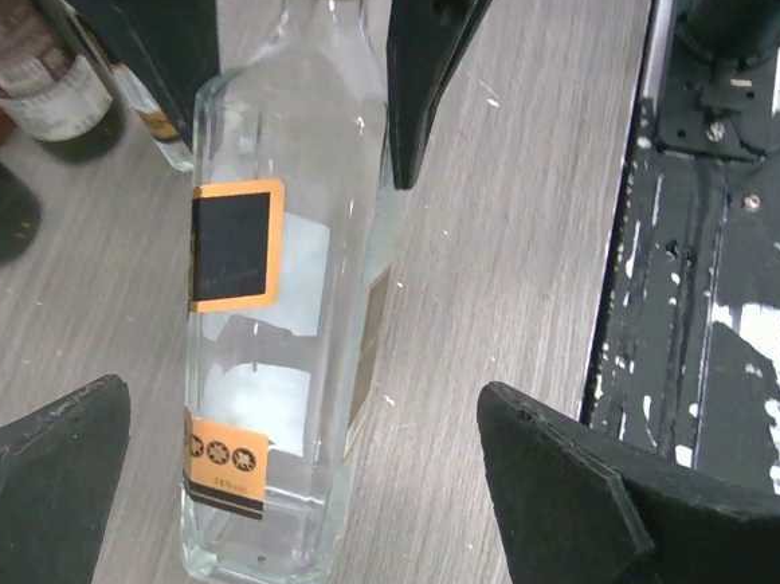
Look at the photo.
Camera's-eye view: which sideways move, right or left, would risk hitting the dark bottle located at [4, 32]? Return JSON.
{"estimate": "left"}
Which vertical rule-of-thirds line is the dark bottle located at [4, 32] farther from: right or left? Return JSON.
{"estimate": "right"}
